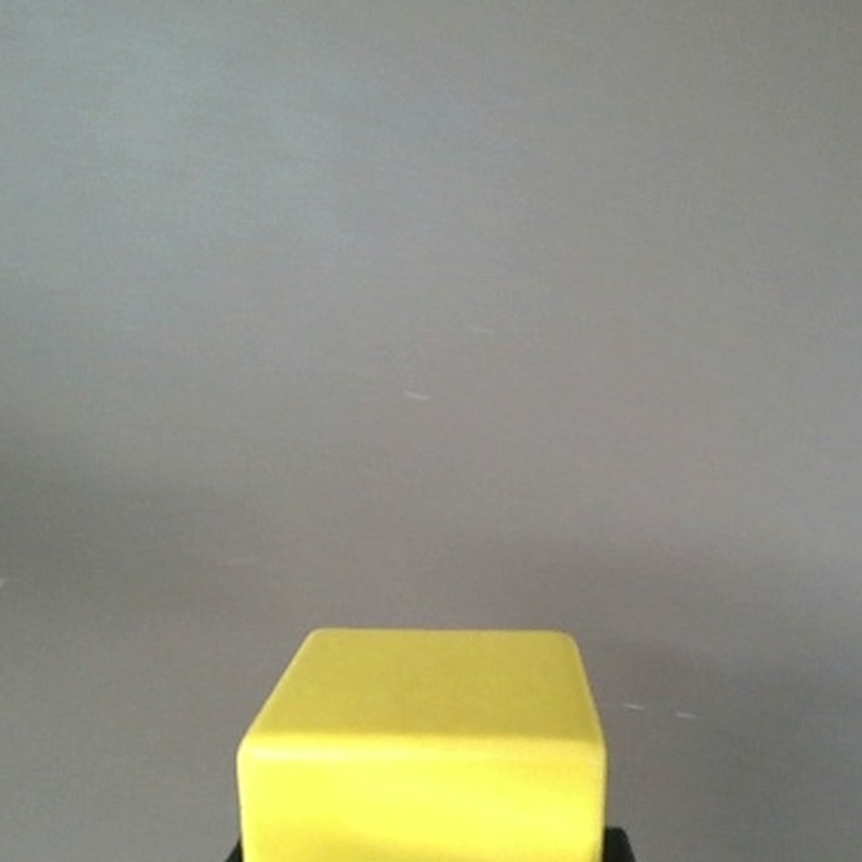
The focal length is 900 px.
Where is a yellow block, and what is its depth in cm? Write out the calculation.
Position in the image: (420, 768)
Edges: (244, 839), (601, 839)
Apparent size = 601 - 244 = 357 px
True size ≈ 4.9 cm
Depth = focal length * true size / apparent size = 900 * 4.9 / 357 = 12.4 cm
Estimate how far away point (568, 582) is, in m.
0.354
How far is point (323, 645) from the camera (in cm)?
16.2
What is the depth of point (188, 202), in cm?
32.8
